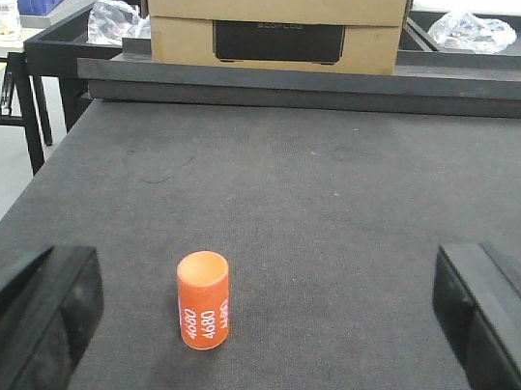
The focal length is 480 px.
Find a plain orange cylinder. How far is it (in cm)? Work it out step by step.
Position in the image: (202, 273)
Edge pixels: (202, 251), (202, 349)
Span in pixels = 349 − 251 = 98 px
True span ≈ 8.9 cm
Distance = focal length × true span / span in pixels = 480 × 8.9 / 98 = 43.6 cm
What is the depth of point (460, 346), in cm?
9.2
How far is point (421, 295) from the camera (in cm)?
51.4
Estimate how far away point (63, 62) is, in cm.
124.0
